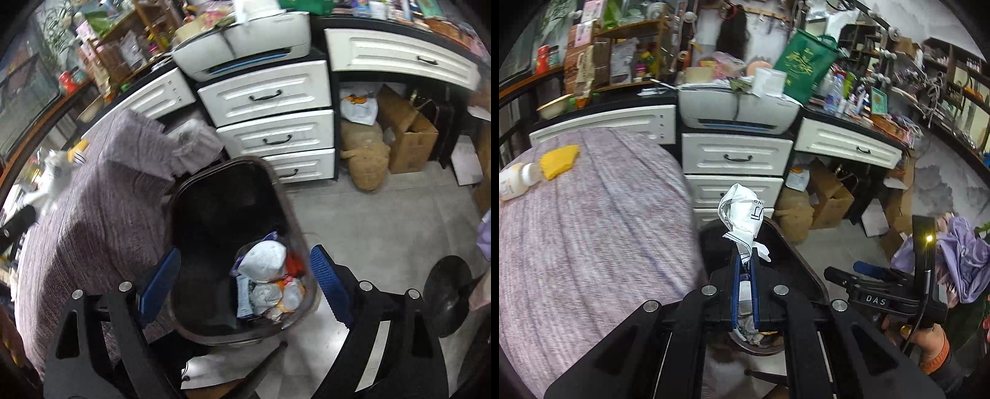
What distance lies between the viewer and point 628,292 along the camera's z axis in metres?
0.125

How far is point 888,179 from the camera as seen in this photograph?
109.9 cm

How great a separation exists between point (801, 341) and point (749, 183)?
76.6 centimetres

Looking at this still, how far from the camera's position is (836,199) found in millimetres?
1042

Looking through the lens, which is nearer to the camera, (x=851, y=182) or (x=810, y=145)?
(x=810, y=145)

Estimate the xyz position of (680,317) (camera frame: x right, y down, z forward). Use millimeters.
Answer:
(-25, 43, 61)

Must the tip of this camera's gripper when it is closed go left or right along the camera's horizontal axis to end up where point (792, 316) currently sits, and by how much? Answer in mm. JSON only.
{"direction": "right", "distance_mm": 19}

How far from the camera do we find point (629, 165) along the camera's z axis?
0.255 meters

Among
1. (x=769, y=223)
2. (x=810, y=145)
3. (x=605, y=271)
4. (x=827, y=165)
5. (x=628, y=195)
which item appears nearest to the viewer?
(x=605, y=271)

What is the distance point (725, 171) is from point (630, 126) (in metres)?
0.417

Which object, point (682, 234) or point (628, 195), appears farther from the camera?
point (628, 195)

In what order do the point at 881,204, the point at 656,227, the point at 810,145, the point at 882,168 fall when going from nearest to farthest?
the point at 656,227
the point at 810,145
the point at 882,168
the point at 881,204

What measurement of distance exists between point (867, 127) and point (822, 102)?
0.847ft

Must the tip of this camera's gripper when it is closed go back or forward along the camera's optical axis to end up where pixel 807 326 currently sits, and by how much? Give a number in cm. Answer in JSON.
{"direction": "back", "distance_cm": 7.5}

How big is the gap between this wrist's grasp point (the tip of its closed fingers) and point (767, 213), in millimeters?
811

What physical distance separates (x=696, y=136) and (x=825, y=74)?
1.909 ft

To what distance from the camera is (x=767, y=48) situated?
736 mm

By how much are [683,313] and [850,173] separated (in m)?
1.304

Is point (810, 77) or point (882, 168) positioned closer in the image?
point (810, 77)

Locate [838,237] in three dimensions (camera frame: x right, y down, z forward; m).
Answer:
(0.651, 0.219, 1.186)

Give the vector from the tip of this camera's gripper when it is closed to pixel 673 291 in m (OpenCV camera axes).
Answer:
(-0.059, 0.036, 0.006)

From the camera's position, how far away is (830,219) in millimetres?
1172

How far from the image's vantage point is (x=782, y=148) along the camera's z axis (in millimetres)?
721

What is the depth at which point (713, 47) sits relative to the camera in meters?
0.676

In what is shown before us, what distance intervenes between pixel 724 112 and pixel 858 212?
4.003 ft

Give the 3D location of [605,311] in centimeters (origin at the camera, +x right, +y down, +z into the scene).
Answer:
(-11.6, 8.7, 10.6)

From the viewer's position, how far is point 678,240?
0.578ft
